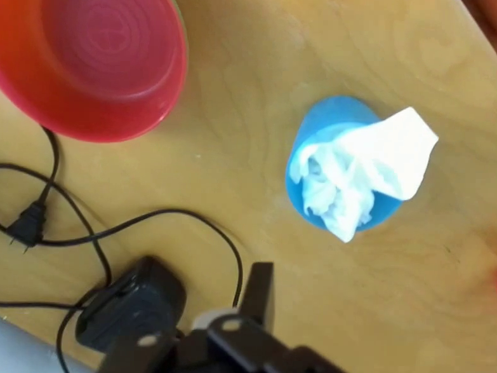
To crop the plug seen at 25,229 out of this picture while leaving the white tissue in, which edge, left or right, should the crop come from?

left

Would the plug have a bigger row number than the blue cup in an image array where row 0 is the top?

yes

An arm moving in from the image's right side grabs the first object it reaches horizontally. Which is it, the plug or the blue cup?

the blue cup

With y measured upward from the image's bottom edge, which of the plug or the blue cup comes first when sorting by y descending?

the blue cup

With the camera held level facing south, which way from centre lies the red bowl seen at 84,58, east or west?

east

